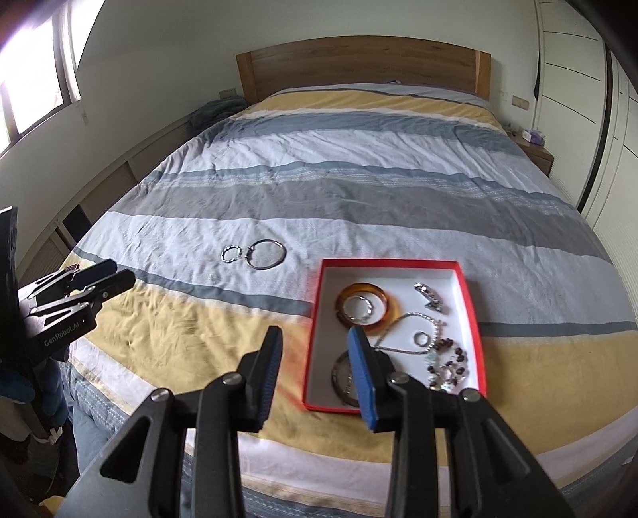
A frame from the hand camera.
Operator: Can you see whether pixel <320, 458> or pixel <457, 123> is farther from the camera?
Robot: pixel <457, 123>
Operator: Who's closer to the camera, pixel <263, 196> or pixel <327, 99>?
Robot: pixel <263, 196>
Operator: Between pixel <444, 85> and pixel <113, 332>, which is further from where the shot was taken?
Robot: pixel <444, 85>
